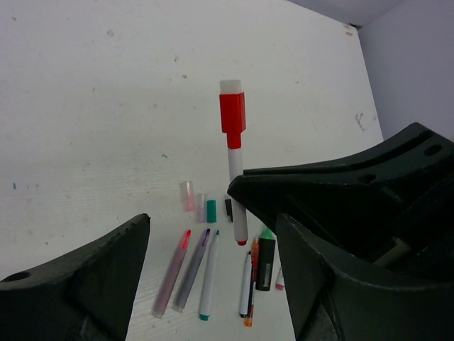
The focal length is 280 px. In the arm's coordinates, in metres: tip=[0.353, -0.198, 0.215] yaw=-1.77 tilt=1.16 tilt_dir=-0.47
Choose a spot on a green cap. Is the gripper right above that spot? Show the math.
Green cap: at (211, 219)
Going straight down, the gripper lands at: (127, 230)
Offset right in the picture ≈ 0.109 m
Offset up in the picture ≈ 0.018 m
Picture right, in the arm's axes = (cos(yaw), sin(yaw)) = (cos(-1.77), sin(-1.77)) = (-0.198, -0.980)
Picture up, in the arm's axes = (-sin(yaw), cos(yaw)) = (0.980, -0.198)
Move = offset right × picture right + offset up × picture up = 0.109 × (-0.198, -0.980) + 0.018 × (0.980, -0.198) = (-0.004, -0.110) m
New position = tip + move = (0.353, -0.198) + (-0.004, -0.110) = (0.349, -0.308) m
Distance to move = √((-0.004)² + (-0.110)²) = 0.110 m
Lined up (within 0.02 m)? 0.110 ≥ 0.02, so no
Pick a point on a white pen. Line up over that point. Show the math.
White pen: at (208, 280)
Going straight down, the gripper lands at: (127, 230)
Offset right in the picture ≈ 0.107 m
Offset up in the picture ≈ -0.060 m
Picture right, in the arm's axes = (cos(yaw), sin(yaw)) = (cos(-1.77), sin(-1.77)) = (-0.198, -0.980)
Picture up, in the arm's axes = (-sin(yaw), cos(yaw)) = (0.980, -0.198)
Move = offset right × picture right + offset up × picture up = 0.107 × (-0.198, -0.980) + (-0.060) × (0.980, -0.198) = (-0.080, -0.093) m
New position = tip + move = (0.353, -0.198) + (-0.080, -0.093) = (0.273, -0.291) m
Distance to move = √((-0.080)² + (-0.093)²) = 0.123 m
Lined up to begin with (within 0.02 m)? 0.123 ≥ 0.02, so no
